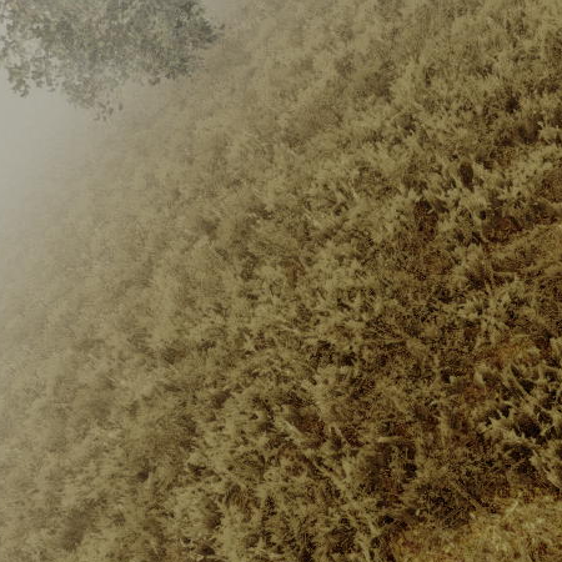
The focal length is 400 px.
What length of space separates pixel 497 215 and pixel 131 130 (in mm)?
13300

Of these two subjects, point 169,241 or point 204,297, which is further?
point 169,241

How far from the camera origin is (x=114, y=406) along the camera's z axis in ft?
18.6

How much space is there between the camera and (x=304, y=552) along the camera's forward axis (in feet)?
10.6

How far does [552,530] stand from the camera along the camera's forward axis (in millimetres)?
2310

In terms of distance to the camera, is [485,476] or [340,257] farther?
[340,257]

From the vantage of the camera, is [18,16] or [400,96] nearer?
[400,96]

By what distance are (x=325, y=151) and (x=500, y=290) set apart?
8.67ft

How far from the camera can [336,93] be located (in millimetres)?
5840

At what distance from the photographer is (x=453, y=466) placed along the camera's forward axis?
2.52 meters

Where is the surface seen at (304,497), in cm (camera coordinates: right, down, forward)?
(17, 157, 307)

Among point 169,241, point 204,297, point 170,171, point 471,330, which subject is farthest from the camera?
point 170,171

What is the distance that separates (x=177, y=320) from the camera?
522 centimetres

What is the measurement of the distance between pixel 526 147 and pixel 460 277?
1.60 meters

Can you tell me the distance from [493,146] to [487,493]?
2865 millimetres

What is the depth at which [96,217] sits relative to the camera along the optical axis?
1086 centimetres

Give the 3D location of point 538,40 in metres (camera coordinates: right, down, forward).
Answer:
(2.57, -2.40, 3.77)

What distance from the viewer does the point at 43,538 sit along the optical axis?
4.89 meters

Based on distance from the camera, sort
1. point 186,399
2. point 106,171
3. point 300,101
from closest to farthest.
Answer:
point 186,399 < point 300,101 < point 106,171

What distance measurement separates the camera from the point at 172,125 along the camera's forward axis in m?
10.1

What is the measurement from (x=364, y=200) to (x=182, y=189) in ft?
16.1

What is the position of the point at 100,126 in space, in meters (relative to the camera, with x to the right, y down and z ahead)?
(-8.44, -7.26, 18.18)

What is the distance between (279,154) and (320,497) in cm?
457
